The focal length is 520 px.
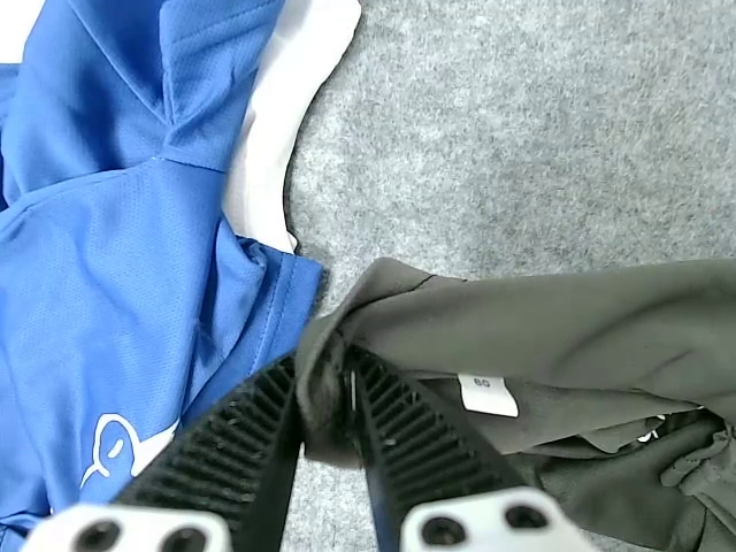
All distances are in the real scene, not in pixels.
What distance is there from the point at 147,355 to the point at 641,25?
23.8 cm

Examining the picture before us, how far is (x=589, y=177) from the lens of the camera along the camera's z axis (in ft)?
0.74

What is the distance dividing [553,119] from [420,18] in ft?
0.23

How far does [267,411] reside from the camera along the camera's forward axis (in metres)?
0.10

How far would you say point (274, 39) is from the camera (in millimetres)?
204

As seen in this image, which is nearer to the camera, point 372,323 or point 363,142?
point 372,323

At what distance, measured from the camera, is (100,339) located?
0.21m

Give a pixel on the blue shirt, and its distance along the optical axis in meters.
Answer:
(105, 254), 0.200 meters

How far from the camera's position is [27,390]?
8.97 inches

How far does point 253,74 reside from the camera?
0.20 meters

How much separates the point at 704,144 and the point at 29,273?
0.28m

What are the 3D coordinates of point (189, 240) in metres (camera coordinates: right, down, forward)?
(-0.061, -0.011, 0.193)

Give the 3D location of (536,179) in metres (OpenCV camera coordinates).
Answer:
(0.079, -0.039, 0.226)

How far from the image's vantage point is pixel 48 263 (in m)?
0.21

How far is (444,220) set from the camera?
0.761ft

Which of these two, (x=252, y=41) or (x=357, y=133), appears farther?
(x=357, y=133)

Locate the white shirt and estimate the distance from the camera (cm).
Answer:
[293,81], 21.1 cm

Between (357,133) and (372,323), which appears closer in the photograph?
(372,323)

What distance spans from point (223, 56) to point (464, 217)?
0.386 ft
